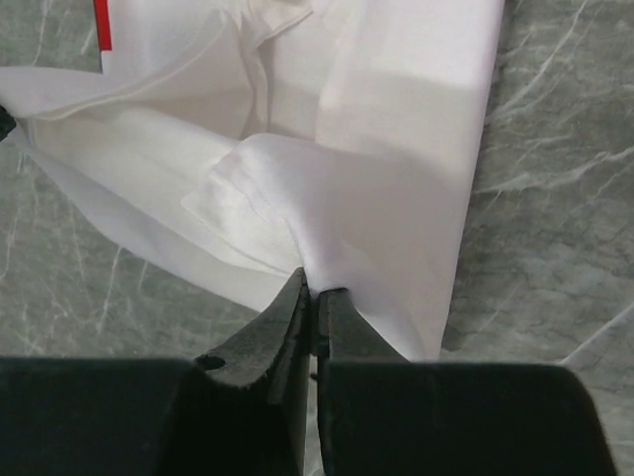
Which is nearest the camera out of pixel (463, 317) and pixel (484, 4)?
pixel (484, 4)
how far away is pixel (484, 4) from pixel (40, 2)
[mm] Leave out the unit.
320
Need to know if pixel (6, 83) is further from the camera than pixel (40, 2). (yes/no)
no
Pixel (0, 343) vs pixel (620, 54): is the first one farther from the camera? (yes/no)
yes
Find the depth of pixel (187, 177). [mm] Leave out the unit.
216
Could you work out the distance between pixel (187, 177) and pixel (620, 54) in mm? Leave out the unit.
196
